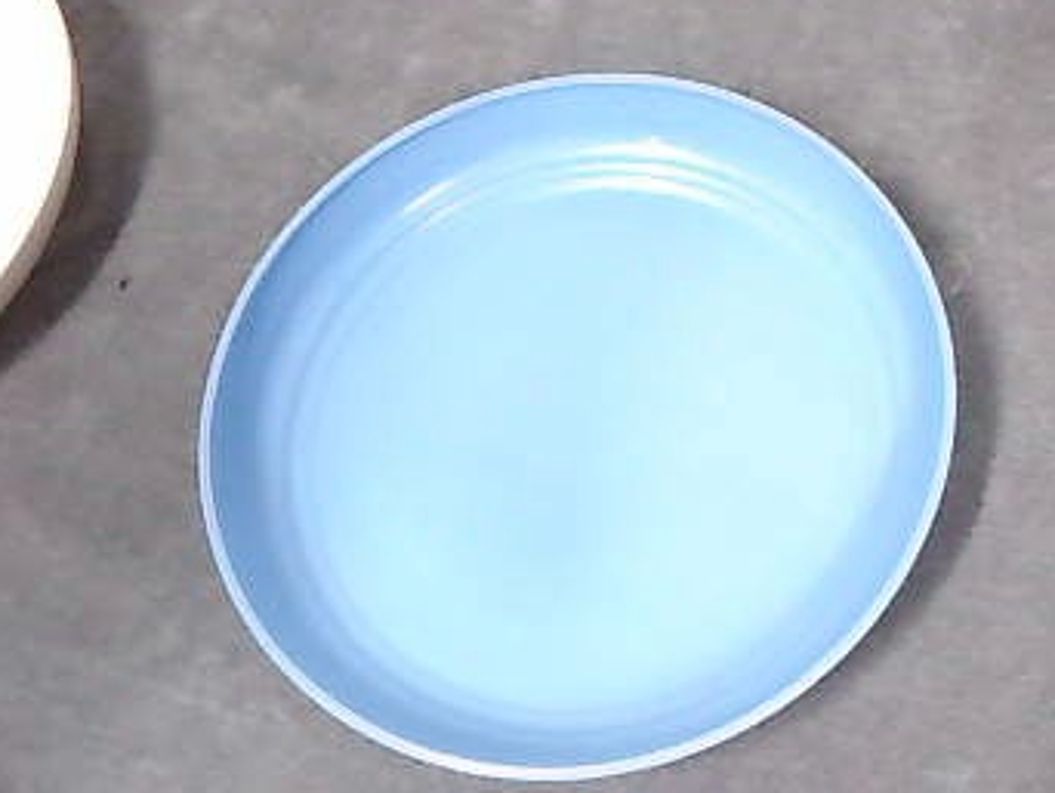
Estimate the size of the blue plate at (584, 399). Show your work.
Physical size ≈ 19.6 cm
Edge pixels: (202, 427), (951, 427)
Apparent size = 951 - 202 = 749 px
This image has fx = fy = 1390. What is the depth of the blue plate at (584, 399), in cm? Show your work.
Depth = focal length × physical size / apparent size = 1390 × 19.6 / 749 = 36.4 cm
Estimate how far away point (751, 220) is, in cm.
39.1
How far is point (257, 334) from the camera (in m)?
0.382
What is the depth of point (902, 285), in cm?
36.5
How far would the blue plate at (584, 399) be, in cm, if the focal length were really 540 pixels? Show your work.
Depth = focal length × physical size / apparent size = 540 × 19.6 / 749 = 14.1 cm
